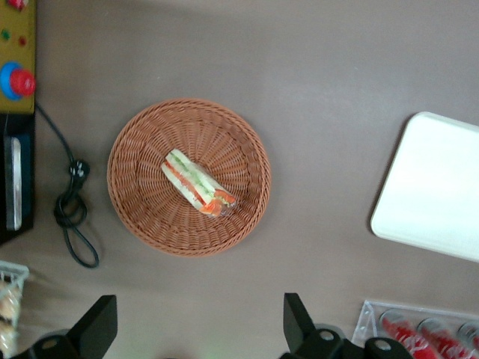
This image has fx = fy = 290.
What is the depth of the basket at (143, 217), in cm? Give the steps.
Real size ≈ 29.1 cm
Edge pixels: (107, 177), (270, 177)
Size in pixels = 270 − 107 = 163 px
Depth = focal length × real size / size in pixels = 290 × 29.1 / 163 = 51.8 cm
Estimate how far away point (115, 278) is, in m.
0.618
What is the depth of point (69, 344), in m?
0.102
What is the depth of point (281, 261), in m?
0.623
